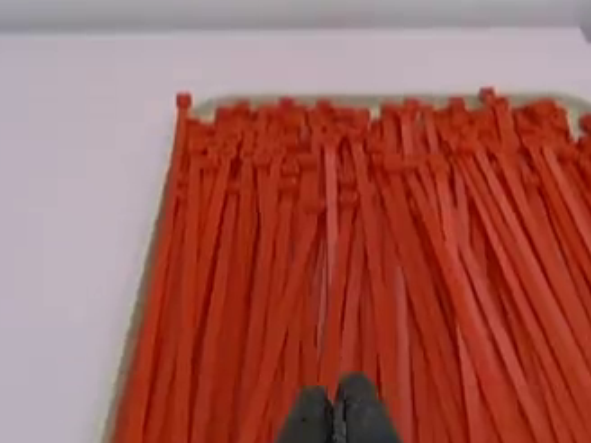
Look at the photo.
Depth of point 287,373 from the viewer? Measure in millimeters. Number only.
288
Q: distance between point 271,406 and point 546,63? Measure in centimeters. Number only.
33.9
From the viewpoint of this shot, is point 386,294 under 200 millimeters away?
No.
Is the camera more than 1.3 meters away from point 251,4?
No.
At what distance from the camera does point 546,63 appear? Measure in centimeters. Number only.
49.0
